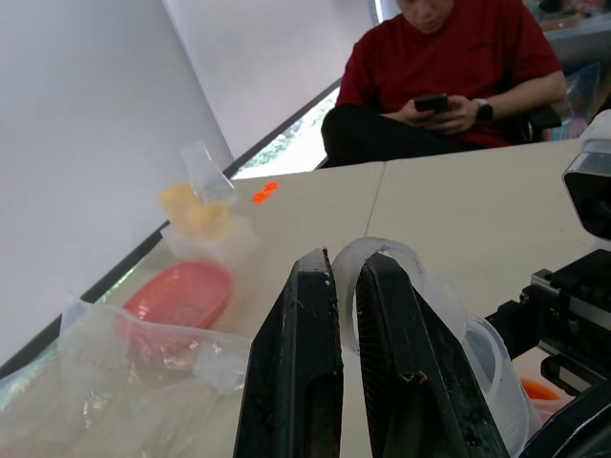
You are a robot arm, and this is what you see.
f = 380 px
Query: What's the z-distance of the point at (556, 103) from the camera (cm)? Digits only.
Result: 97.4
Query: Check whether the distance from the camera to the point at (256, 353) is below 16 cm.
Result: yes
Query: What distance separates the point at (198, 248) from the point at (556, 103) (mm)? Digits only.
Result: 986
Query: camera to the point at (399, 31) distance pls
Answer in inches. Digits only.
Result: 42.3
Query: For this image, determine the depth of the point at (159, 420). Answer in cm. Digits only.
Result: 33.8
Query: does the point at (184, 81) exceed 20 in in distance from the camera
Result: yes
